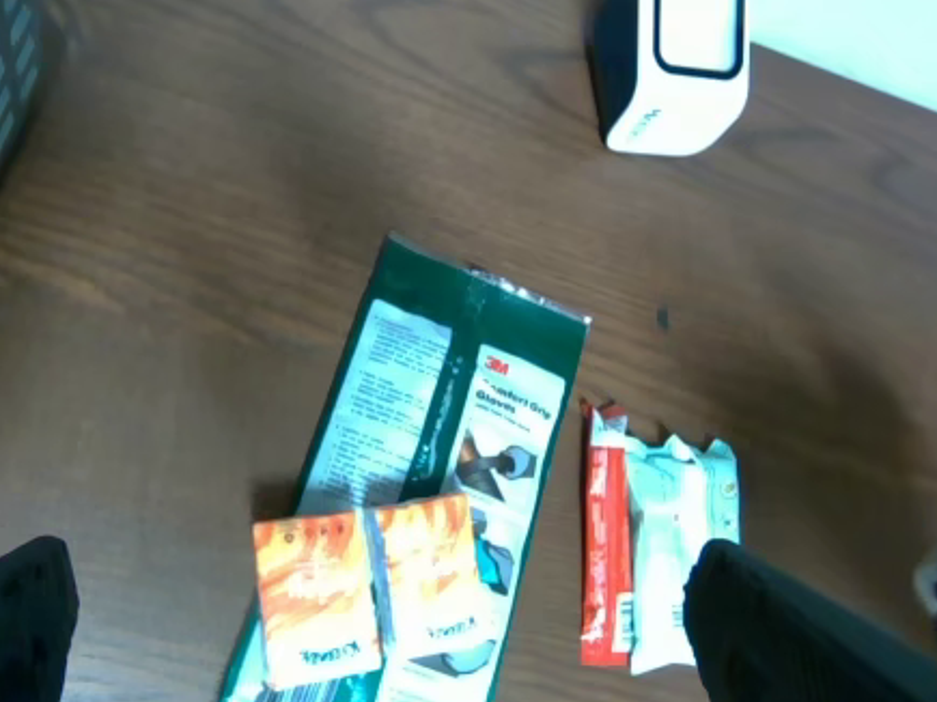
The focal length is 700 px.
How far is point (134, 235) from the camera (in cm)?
39.6
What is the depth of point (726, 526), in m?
0.417
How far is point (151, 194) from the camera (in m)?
0.406
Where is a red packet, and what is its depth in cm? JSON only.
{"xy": [608, 612], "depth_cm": 39.6}
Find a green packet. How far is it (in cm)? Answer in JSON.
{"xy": [444, 408], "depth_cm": 40.6}
